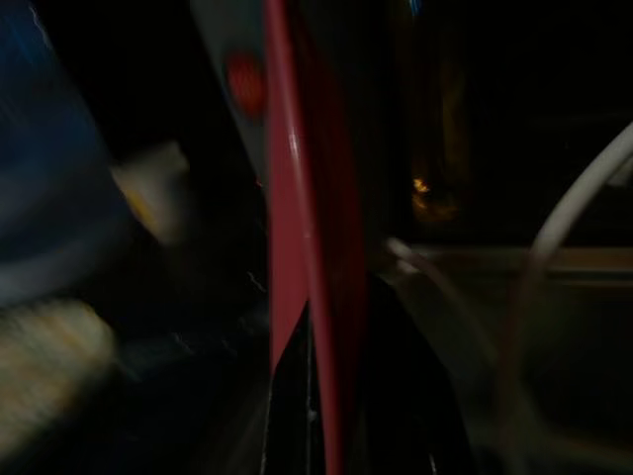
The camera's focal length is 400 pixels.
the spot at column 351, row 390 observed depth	2.5 inches.
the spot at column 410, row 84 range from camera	12.2 inches.
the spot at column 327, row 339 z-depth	2.4 inches.
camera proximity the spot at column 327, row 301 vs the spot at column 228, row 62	The spot at column 327, row 301.
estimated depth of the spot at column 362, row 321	3.0 inches.
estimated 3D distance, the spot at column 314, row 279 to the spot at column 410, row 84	11.3 inches.
